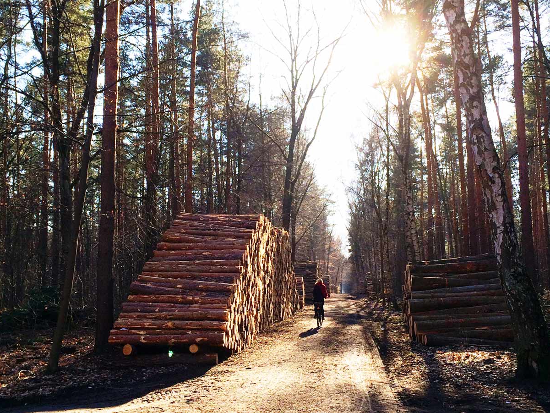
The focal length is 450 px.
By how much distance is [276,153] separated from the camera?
32031mm

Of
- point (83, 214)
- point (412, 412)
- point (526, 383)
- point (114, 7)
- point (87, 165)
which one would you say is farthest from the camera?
point (83, 214)

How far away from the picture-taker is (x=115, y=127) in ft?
35.6

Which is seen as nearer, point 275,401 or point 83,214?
point 275,401

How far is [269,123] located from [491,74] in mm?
13170

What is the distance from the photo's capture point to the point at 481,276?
41.9 feet

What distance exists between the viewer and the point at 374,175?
2988 centimetres

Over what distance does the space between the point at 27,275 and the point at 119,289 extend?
11.1 m

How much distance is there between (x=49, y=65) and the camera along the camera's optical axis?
14615 mm

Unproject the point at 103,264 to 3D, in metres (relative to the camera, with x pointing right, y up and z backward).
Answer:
(-4.01, -1.35, -10.58)

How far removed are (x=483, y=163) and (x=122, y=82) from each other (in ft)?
33.4

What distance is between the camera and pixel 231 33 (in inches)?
1032

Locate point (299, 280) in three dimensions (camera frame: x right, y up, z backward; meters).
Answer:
(1.57, -4.69, -28.63)

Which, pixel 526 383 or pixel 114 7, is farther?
pixel 114 7

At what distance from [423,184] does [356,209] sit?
7.27m

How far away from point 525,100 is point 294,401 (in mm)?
24882

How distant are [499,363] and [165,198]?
14.2 metres

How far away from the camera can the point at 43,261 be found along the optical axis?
1895 centimetres

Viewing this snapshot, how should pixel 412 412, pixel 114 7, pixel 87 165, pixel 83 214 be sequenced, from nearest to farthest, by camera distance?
1. pixel 412 412
2. pixel 87 165
3. pixel 114 7
4. pixel 83 214

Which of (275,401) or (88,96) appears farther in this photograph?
(88,96)

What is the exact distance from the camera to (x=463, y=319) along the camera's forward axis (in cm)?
1140

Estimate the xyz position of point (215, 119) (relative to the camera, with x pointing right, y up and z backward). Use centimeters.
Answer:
(-329, 475, -2473)

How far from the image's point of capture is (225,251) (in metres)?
11.7
